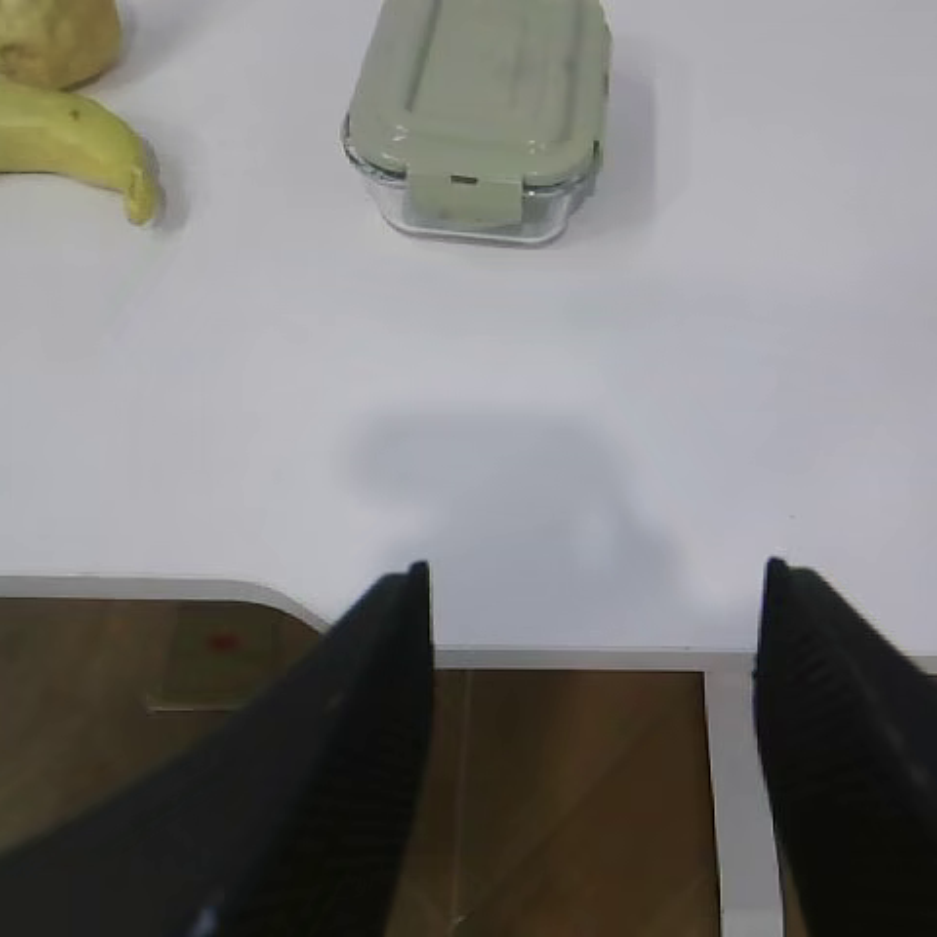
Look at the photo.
Question: If the camera image were flipped horizontally, on which side of the banana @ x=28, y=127 would the green lid appear, left or right?
Answer: Left

Question: The gripper is over the green lid and must go to the banana. Which way across the image should it move, left or right?
Answer: Left

